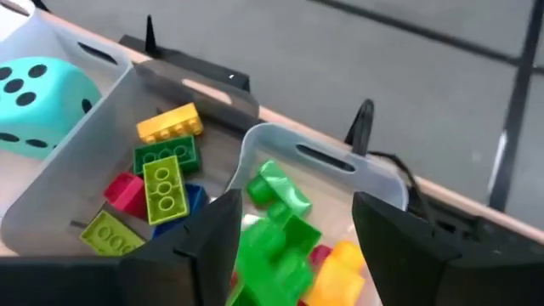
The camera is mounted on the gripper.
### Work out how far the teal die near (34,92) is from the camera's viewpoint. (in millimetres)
250

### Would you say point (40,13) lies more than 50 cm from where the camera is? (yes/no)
No

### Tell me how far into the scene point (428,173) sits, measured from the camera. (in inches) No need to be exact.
47

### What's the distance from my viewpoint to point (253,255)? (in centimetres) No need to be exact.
19

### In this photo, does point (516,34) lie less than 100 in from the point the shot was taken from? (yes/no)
Yes

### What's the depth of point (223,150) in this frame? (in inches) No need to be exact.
13

